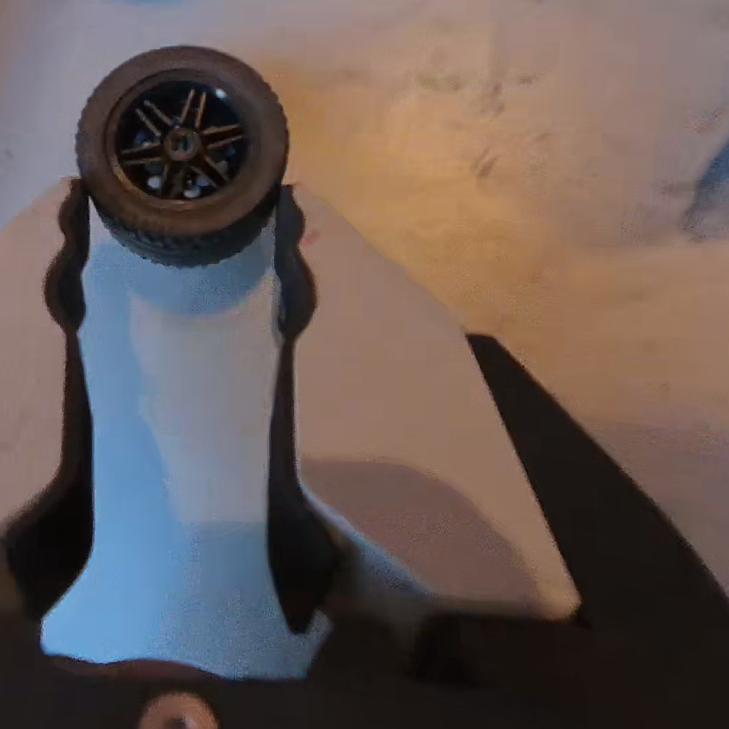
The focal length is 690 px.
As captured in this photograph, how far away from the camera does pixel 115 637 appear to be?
0.552 feet

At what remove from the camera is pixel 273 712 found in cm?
5.6

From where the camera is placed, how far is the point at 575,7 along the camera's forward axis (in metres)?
0.171

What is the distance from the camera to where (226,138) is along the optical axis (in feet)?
0.439

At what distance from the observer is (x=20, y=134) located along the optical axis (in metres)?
0.164

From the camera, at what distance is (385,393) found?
89 mm
